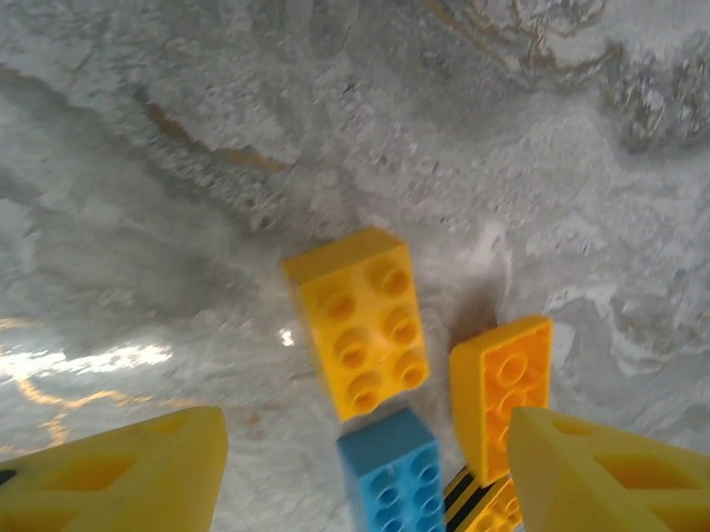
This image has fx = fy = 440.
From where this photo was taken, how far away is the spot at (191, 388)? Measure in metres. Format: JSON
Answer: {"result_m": 0.125}
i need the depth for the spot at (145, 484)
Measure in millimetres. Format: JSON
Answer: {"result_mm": 62}
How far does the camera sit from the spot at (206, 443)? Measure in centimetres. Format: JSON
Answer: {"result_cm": 8.3}
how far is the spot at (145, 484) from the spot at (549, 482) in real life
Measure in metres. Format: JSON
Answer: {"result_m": 0.064}
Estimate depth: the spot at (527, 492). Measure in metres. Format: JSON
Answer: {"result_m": 0.083}
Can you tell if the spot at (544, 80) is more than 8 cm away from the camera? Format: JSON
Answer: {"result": true}
